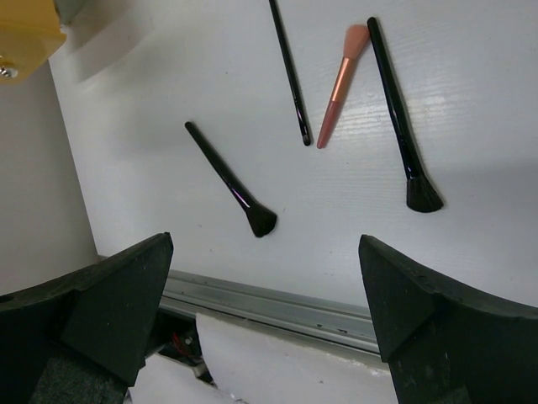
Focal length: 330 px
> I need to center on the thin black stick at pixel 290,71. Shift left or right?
Should be right.
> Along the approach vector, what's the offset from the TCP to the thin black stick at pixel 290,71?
Something like 23.7 cm.
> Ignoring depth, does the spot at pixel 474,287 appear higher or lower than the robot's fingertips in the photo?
The spot at pixel 474,287 is lower in the photo.
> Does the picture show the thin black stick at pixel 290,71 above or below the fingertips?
In the picture, the thin black stick at pixel 290,71 is above the fingertips.
